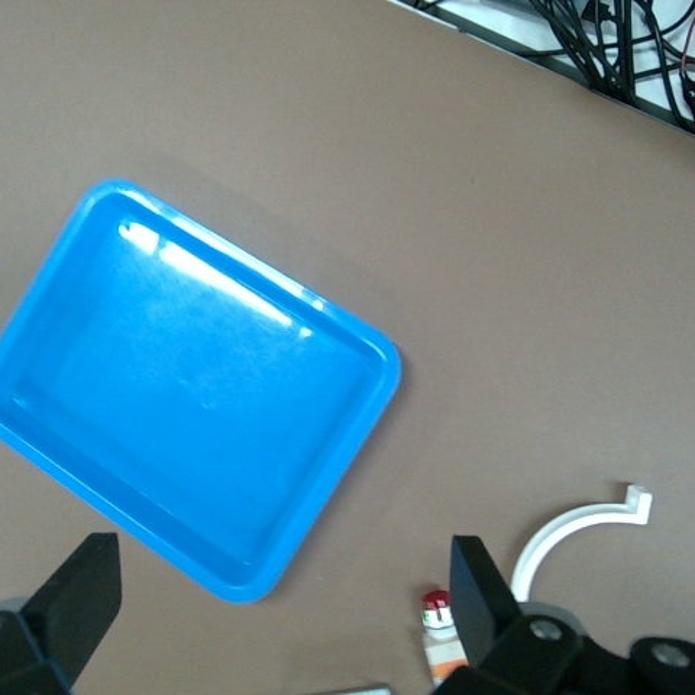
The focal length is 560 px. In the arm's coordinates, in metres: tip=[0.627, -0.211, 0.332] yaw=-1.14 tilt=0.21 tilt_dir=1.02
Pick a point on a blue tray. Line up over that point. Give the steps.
Blue tray: at (201, 397)
Going straight down, the gripper lands at: (352, 458)
Gap right in the picture ≈ -0.138 m
Gap up in the picture ≈ 0.054 m
Picture right, in the arm's axes = (cos(yaw), sin(yaw)) = (cos(-1.14), sin(-1.14)) = (0.418, -0.909)
Picture up, in the arm's axes = (-sin(yaw), cos(yaw)) = (0.909, 0.418)
Move = gap right · picture right + gap up · picture up = -0.138 · (0.418, -0.909) + 0.054 · (0.909, 0.418) = (-0.009, 0.148) m
Target = tip + move = (0.627, -0.211) + (-0.009, 0.148) = (0.618, -0.063) m
Distance to move = √((-0.009)² + 0.148²) = 0.148 m
Lined up before moving (within 0.02 m)? 0.148 ≥ 0.02, so no
